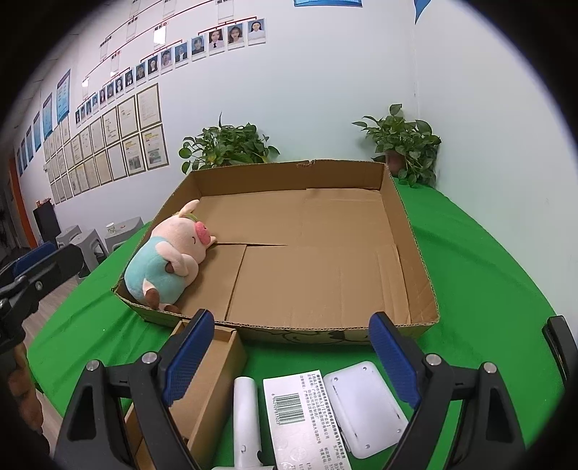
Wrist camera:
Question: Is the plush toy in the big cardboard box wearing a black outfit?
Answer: No, its outfit is light blue.

Question: Pick the farther one: the surface at x=269, y=285 or the flat barcoded white box at x=307, y=419.
Answer: The surface at x=269, y=285.

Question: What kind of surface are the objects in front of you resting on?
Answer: They are resting on a bright green surface.

Question: Which one's nearer, the surface at x=444, y=345 or the white tube at x=246, y=416?
Answer: The white tube at x=246, y=416.

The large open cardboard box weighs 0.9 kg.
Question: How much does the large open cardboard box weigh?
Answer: 0.9 kg

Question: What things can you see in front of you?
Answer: Cardboard boxes, a plush toy, white items, potted plants, framed papers and photos

